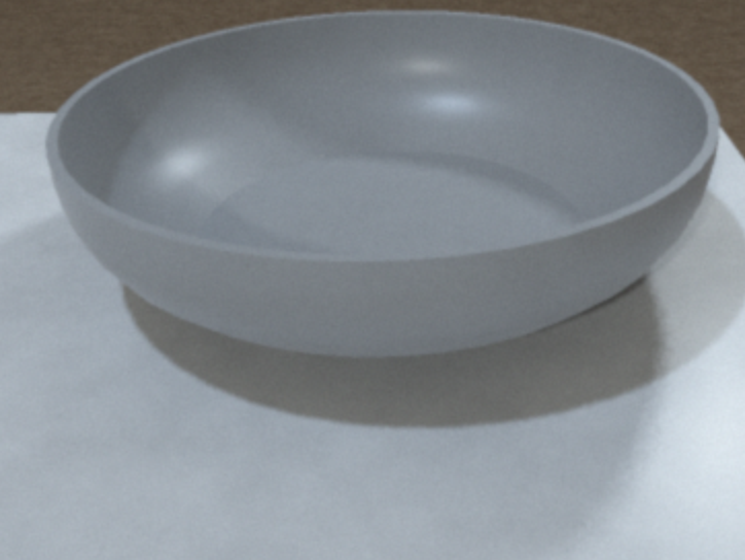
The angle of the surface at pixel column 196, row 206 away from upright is 60°.
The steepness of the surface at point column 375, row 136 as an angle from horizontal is 30°.
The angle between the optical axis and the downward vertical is 58°.
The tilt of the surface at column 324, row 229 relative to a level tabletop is 0°.
